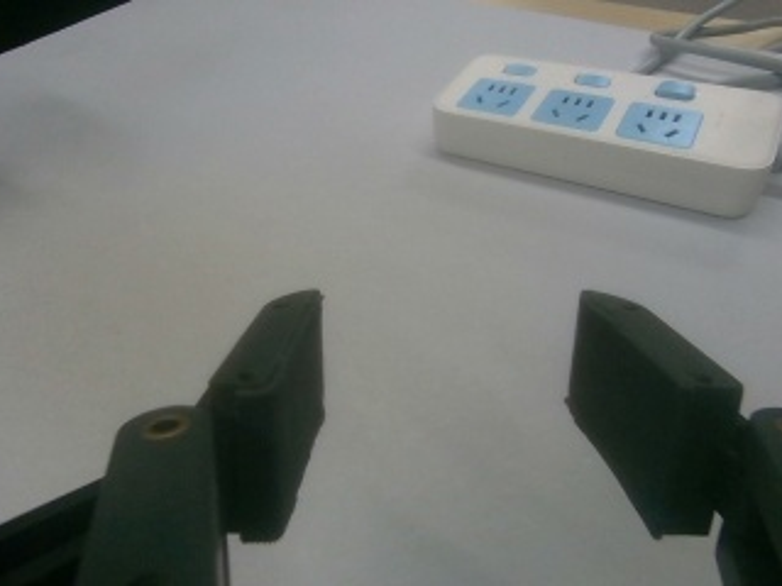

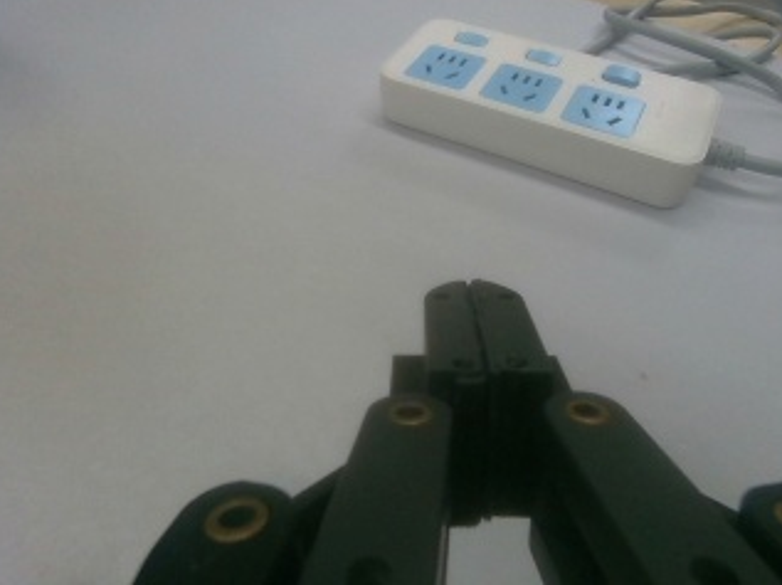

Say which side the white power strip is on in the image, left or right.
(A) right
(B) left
A
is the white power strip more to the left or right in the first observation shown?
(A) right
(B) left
A
